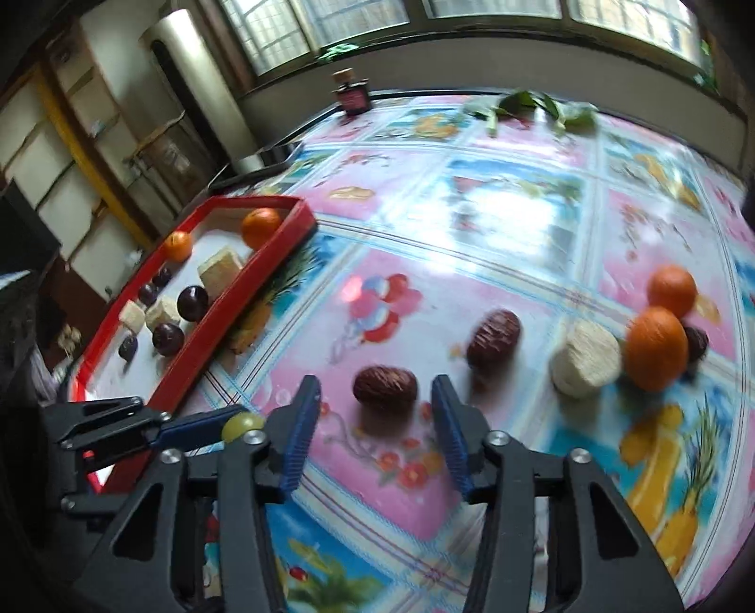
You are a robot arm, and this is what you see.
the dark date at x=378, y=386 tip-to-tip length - 2.8cm
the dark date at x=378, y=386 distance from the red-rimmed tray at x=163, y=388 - 13.7cm
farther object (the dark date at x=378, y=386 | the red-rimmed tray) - The red-rimmed tray
